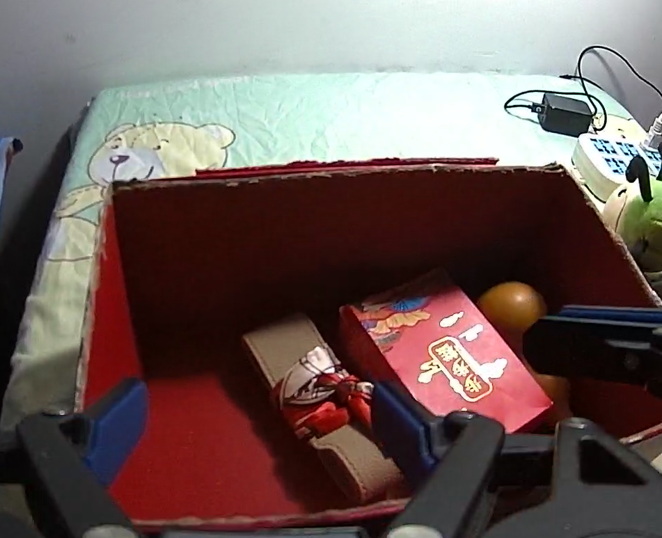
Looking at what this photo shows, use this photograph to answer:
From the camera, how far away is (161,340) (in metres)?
0.355

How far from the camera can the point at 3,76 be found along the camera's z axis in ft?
1.835

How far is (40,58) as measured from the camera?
559mm

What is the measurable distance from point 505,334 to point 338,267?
12.3 centimetres

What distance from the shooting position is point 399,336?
1.074ft

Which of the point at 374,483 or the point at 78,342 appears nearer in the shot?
the point at 374,483

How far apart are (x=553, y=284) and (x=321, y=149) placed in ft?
0.960

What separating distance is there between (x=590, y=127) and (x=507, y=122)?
0.143 meters

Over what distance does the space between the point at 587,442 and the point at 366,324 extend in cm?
24.6

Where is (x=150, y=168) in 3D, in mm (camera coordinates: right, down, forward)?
(-182, -103, 497)

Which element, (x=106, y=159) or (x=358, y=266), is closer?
(x=358, y=266)

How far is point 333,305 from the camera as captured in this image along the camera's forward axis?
14.97 inches

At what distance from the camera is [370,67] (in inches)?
27.23

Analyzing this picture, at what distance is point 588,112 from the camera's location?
0.607m

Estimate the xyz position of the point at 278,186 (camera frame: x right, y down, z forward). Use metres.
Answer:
(-0.029, -0.047, 0.293)

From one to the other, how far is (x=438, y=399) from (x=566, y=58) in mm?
689

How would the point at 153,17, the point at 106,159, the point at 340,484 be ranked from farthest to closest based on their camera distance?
1. the point at 153,17
2. the point at 106,159
3. the point at 340,484

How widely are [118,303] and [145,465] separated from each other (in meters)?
0.105

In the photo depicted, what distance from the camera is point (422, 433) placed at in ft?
0.360

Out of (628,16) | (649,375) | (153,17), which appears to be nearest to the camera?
(649,375)

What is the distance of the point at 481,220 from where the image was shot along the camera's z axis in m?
0.351

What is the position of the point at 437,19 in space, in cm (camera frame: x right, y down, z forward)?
(15.7, -34.5, 65.5)

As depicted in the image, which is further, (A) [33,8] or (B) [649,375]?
(A) [33,8]
